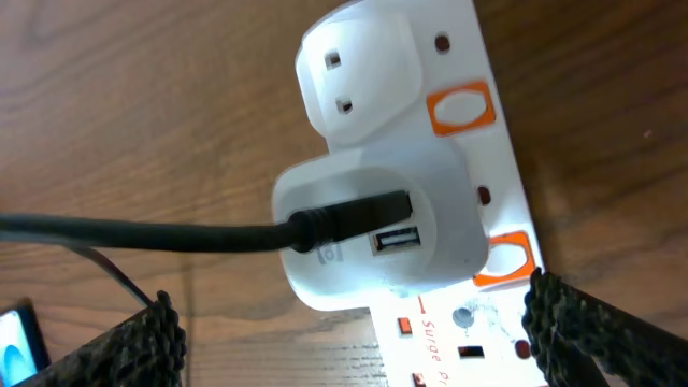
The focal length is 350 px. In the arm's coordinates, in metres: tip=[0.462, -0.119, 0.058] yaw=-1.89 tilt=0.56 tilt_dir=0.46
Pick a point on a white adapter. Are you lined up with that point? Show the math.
White adapter: pixel (421, 254)
Spot straight below the gripper: (356, 304)
Offset right in the image ≈ 0.019 m
Offset up in the image ≈ 0.018 m
Image right, in the arm's axes = (cos(yaw), sin(yaw)) = (cos(-1.89), sin(-1.89)) = (-0.314, -0.949)
Image up, in the arm's axes = (-sin(yaw), cos(yaw)) = (0.949, -0.314)
Move = offset right × image right + offset up × image up = 0.019 × (-0.314, -0.949) + 0.018 × (0.949, -0.314) = (0.011, -0.024) m
Goal = tip + move = (0.462, -0.119) + (0.011, -0.024) = (0.473, -0.143) m
Length of the move = √(0.011² + (-0.024)²) = 0.026 m
Lined up (within 0.02 m)? 0.026 ≥ 0.02, so no
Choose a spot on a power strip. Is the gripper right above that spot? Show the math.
Power strip: pixel (416, 79)
Spot straight below the gripper: (356, 304)
Offset right in the image ≈ 0.012 m
Offset up in the image ≈ 0.073 m
Image right, in the arm's axes = (cos(yaw), sin(yaw)) = (cos(-1.89), sin(-1.89)) = (-0.314, -0.949)
Image up, in the arm's axes = (-sin(yaw), cos(yaw)) = (0.949, -0.314)
Move = offset right × image right + offset up × image up = 0.012 × (-0.314, -0.949) + 0.073 × (0.949, -0.314) = (0.066, -0.034) m
Goal = tip + move = (0.462, -0.119) + (0.066, -0.034) = (0.528, -0.153) m
Length of the move = √(0.066² + (-0.034)²) = 0.074 m
Lined up (within 0.02 m)? 0.074 ≥ 0.02, so no
